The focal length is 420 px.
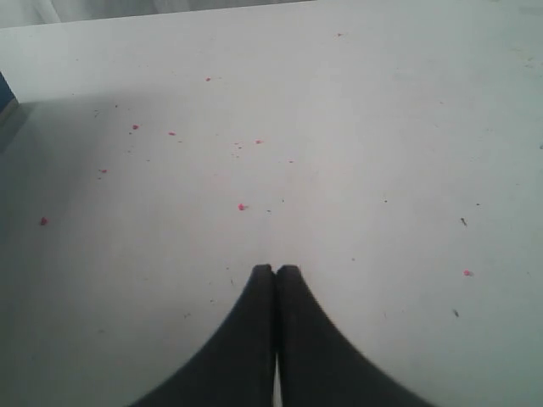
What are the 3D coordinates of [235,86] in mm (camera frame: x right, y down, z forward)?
(-39, -111, 474)

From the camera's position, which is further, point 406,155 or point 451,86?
point 451,86

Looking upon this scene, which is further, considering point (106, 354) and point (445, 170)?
point (445, 170)

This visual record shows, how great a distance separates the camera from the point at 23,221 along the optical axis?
33.4cm

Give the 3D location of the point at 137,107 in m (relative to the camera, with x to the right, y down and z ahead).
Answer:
(-0.144, -0.084, 0.457)

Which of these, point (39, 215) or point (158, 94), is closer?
point (39, 215)

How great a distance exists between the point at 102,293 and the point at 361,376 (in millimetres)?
248

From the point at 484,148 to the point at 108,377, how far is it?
32.4cm

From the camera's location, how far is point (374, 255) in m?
0.281

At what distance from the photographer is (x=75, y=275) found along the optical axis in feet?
0.950

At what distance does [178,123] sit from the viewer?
426 mm

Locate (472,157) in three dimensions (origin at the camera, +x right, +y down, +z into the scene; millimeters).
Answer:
(166, -22, 346)

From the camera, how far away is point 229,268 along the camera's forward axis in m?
0.282

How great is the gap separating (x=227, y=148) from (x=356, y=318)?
200mm

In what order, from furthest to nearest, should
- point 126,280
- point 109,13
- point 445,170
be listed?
point 109,13 → point 445,170 → point 126,280

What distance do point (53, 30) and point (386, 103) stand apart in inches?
21.42

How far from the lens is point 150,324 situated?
0.840 feet

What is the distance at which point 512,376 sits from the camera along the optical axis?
216mm

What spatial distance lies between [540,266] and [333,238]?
12.9 cm

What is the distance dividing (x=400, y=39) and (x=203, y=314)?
42.4 cm

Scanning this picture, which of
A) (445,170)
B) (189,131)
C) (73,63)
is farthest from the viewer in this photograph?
(73,63)

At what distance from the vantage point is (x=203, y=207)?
0.330 metres

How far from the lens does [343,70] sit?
18.81 inches
